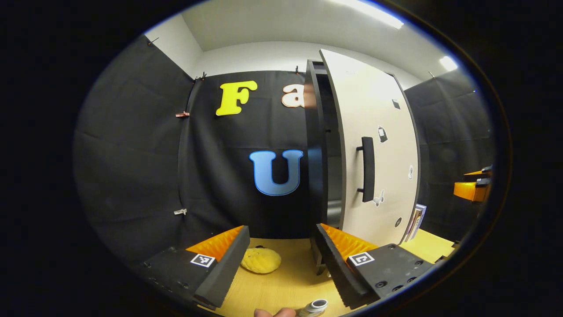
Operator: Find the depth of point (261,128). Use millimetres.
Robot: 841 mm
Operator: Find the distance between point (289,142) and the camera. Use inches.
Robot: 32.9 in
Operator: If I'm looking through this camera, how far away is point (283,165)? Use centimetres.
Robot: 81.9 cm
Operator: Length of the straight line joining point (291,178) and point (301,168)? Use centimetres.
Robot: 8.6 cm
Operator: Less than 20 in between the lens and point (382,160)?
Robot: yes
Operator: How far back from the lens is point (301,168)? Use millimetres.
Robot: 818 mm
